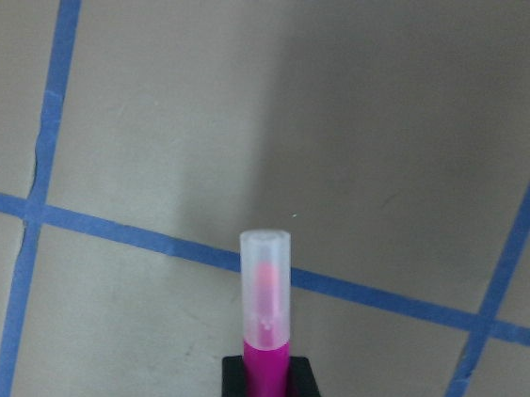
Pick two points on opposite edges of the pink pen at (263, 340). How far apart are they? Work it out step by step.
Physical span ≈ 1.5 cm
Edge pixels: (244, 340), (288, 340)
Span in pixels = 288 - 244 = 44 px
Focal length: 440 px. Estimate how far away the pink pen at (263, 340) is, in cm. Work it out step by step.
Distance = focal length · physical span / span in pixels = 440 · 1.5 / 44 = 15.0 cm
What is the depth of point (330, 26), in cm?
20.2
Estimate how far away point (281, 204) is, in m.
0.220
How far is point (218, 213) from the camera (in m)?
0.222
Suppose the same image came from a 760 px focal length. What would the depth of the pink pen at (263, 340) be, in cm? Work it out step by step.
Distance = focal length · physical span / span in pixels = 760 · 1.5 / 44 = 25.9 cm
